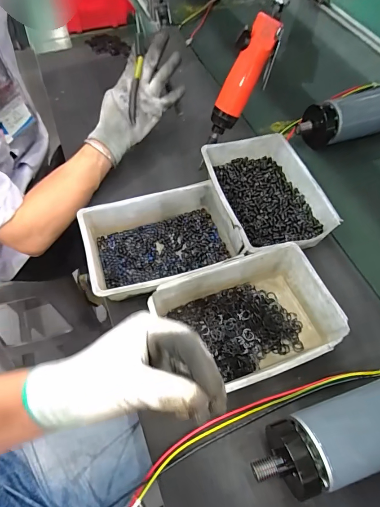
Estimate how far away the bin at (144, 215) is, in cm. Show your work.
Edges: (87, 265), (239, 231)
True span ~ 21.8 cm
Span in the image = sqrt((239 - 87)**2 + (265 - 231)**2) = 156 px
Focal length ~ 330 px
Depth = focal length * true span / span in the image = 330 * 21.8 / 156 = 46.1 cm
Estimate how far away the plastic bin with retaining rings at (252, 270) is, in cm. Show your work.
Edges: (149, 311), (301, 250)
True span ~ 19.9 cm
Span in the image = sqrt((301 - 149)**2 + (311 - 250)**2) = 164 px
Depth = focal length * true span / span in the image = 330 * 19.9 / 164 = 40.0 cm
